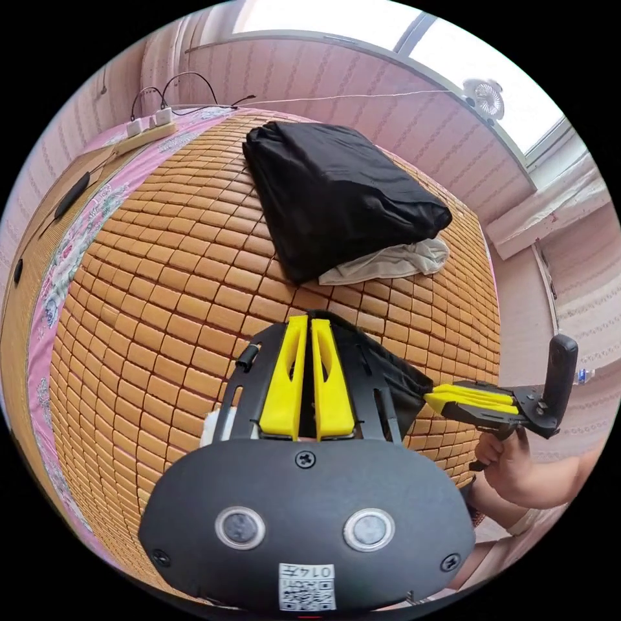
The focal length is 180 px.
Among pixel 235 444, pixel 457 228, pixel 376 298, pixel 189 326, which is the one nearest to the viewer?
pixel 235 444

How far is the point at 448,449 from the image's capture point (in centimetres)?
23.5

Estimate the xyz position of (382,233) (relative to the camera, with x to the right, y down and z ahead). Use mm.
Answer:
(82, -96, 193)

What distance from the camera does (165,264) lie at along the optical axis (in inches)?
8.12

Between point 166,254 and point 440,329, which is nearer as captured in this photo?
point 166,254

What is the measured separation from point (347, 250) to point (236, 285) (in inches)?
5.82

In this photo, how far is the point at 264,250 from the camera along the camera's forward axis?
0.809 feet

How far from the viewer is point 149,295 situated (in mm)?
191

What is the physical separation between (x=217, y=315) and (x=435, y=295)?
0.37m

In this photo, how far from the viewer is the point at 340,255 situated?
221 mm

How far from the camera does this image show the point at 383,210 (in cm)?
16.9

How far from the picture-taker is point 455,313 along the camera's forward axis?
31.3 centimetres

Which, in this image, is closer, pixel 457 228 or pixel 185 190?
pixel 185 190

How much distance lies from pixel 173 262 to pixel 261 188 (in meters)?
0.18

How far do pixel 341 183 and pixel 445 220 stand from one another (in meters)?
0.21

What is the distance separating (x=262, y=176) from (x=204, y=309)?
0.749 feet

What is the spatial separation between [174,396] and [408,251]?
16.66 inches

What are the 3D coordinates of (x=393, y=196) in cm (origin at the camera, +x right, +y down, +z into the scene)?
(10.3, -15.1, 19.1)

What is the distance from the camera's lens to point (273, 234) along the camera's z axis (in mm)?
246

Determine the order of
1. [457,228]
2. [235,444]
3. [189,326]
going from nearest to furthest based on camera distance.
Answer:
[235,444], [189,326], [457,228]

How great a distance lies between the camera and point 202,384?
187 millimetres

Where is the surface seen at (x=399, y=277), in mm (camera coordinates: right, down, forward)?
(149, -66, 289)
